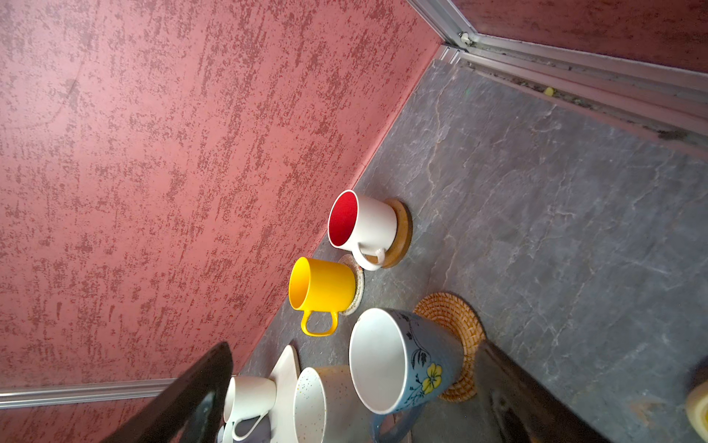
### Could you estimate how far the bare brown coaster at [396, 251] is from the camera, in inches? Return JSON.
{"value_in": 14.9}

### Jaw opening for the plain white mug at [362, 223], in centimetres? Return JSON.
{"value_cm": 11.0}

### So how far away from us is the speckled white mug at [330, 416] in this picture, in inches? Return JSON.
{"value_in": 11.5}

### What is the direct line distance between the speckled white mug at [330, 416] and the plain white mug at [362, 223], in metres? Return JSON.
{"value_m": 0.221}

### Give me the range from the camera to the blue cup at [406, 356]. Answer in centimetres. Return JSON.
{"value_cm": 20.4}

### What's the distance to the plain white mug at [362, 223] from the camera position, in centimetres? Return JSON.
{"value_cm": 34.6}

